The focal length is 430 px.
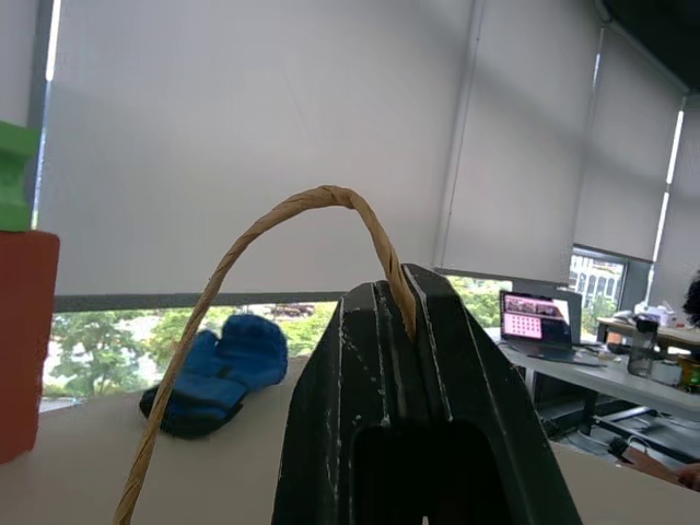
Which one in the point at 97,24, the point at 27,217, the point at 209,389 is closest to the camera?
the point at 27,217

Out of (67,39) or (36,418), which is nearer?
(36,418)

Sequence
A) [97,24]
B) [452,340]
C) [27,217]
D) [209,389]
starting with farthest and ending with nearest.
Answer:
[97,24] > [209,389] > [27,217] > [452,340]

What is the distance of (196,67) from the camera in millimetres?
850

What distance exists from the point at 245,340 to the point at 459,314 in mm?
675

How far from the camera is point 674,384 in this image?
4.318 feet

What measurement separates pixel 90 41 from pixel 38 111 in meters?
0.15

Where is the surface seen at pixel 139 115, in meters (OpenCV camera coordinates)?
(-0.376, -0.261, 0.770)

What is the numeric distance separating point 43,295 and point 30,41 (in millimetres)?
473

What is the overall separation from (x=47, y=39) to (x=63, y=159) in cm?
18.1

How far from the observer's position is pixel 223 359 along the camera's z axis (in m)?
0.69

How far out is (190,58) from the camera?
840 mm

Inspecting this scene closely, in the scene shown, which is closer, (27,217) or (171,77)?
(27,217)

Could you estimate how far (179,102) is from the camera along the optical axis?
829 millimetres

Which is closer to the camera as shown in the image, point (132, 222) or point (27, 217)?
point (27, 217)

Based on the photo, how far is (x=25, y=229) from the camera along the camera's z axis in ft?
1.31

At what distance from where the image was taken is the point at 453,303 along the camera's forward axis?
0.07 meters

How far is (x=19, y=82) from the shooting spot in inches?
25.43

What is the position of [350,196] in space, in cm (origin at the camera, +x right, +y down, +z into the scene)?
(0.0, -1.4, 9.4)

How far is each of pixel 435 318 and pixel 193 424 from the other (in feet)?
1.72

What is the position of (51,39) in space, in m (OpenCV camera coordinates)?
(-0.463, -0.345, 0.669)

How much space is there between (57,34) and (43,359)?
0.54 m

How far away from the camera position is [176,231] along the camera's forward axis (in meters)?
0.85
